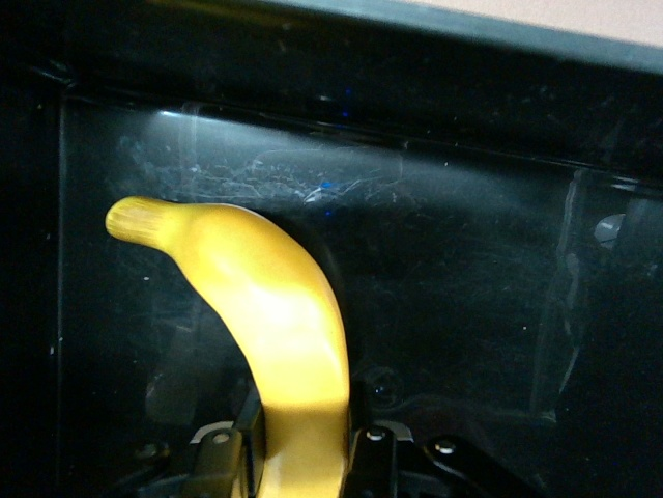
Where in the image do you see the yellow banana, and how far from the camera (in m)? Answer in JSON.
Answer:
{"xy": [270, 310], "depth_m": 0.136}

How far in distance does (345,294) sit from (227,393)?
0.07 meters

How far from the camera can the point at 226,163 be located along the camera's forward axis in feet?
0.55

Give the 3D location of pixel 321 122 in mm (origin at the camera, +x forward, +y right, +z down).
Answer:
(162, -5, -53)

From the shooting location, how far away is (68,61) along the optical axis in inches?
5.54

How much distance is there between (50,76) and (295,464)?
0.17 m

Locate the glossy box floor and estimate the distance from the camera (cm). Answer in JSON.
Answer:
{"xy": [467, 269], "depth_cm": 17.6}

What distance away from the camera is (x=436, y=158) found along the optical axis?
0.540 feet

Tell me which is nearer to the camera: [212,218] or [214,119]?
[212,218]

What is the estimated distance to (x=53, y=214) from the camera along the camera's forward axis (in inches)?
6.66

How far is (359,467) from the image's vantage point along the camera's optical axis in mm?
98

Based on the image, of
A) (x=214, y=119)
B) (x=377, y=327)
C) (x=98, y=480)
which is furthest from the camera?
(x=377, y=327)

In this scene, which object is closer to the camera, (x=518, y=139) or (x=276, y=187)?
(x=518, y=139)

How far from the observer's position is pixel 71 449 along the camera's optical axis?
0.650 ft

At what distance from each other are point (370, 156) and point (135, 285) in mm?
118

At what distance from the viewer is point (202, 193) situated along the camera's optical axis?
0.555ft

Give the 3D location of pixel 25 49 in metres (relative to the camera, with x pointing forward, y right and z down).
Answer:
(0.132, -0.103, -0.068)

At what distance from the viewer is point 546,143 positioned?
14.5 centimetres

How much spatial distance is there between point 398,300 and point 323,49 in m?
0.11
